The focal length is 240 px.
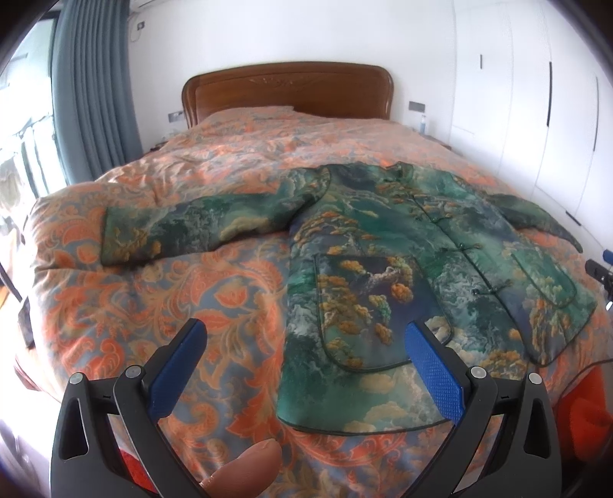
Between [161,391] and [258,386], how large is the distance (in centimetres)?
17.5

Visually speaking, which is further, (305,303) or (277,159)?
(277,159)

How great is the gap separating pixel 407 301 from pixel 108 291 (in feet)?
1.306

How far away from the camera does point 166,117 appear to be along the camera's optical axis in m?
1.676

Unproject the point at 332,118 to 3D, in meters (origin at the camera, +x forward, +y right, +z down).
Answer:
(1.564, 0.207, -1.037)

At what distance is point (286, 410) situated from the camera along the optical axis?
14.8 centimetres

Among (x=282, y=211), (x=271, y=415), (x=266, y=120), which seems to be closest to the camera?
(x=271, y=415)

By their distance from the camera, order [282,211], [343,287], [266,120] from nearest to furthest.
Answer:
[343,287]
[282,211]
[266,120]

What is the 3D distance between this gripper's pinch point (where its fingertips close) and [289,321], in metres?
0.098

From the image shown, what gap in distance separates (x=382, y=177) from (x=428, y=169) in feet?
0.587

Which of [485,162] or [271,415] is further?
[485,162]

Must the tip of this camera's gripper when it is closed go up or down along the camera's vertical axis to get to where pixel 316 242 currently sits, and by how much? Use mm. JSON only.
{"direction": "up", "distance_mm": 51}

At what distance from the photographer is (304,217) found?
38.5 cm

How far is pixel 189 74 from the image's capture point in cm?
143.8

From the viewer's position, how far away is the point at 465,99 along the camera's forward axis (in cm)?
144.5

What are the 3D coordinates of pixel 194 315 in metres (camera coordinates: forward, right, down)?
(0.273, -0.141, 0.078)

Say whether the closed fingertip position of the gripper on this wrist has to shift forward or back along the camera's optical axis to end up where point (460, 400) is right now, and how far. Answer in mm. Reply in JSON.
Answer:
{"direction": "back", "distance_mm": 77}

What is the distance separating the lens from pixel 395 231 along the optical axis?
0.348 metres

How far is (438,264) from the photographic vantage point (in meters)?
0.286

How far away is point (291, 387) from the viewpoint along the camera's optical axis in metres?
0.163

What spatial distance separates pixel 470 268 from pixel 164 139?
2.505 meters

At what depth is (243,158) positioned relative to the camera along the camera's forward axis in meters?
0.758

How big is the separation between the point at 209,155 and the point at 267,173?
1.595 ft

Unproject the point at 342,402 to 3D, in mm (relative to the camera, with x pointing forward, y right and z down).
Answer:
(164, 30, 120)

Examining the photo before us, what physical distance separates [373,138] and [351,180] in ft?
2.398

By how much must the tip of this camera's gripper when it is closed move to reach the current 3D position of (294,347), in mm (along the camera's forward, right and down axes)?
(62, -9, 45)

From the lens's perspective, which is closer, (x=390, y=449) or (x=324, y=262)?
(x=390, y=449)
